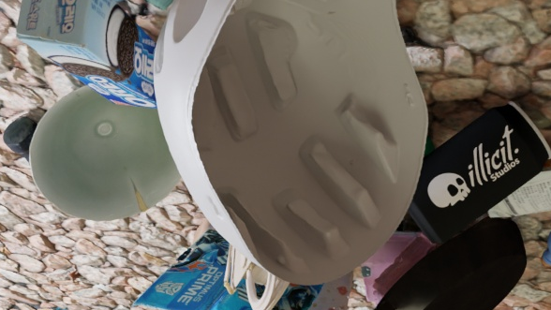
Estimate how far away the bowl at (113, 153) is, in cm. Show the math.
Endpoints: (28, 161), (174, 161)
Real span ~ 15.7 cm
Apparent span = 174 - 28 = 146 px
Focal length ~ 860 px
Depth = focal length * real span / apparent span = 860 * 15.7 / 146 = 92.5 cm
